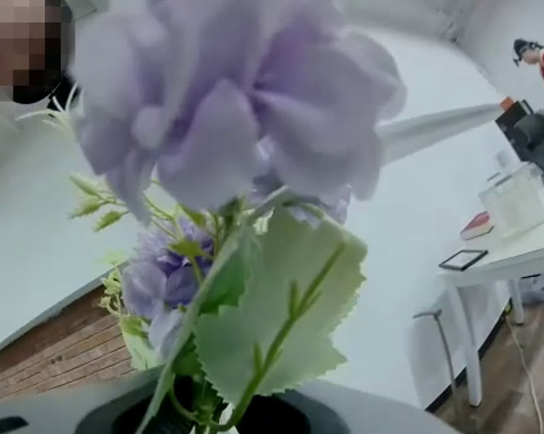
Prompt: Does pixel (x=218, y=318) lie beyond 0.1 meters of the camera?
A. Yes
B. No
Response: B

